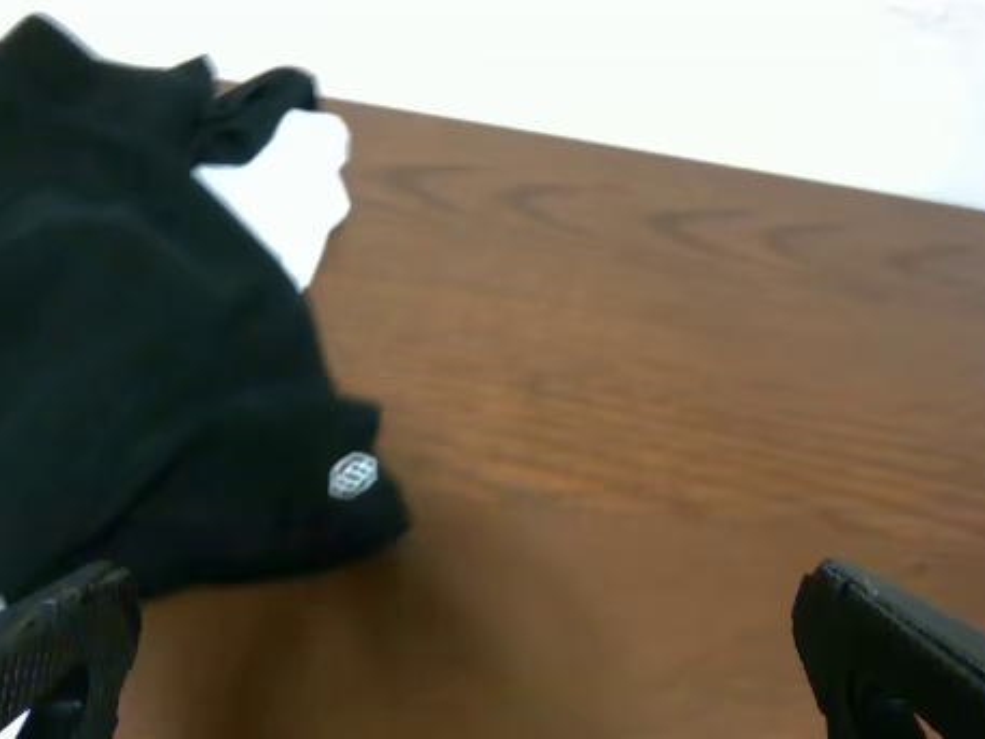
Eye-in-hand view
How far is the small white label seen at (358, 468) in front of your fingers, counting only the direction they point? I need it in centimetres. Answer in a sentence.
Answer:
The axial distance from the jaws to the small white label seen at (358, 468) is 17.5 centimetres.
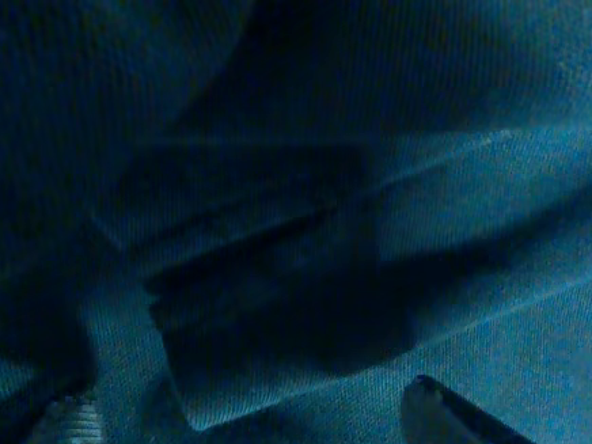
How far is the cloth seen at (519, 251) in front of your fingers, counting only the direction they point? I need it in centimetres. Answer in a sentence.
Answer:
The axial distance from the jaws to the cloth seen at (519, 251) is 2.1 centimetres.
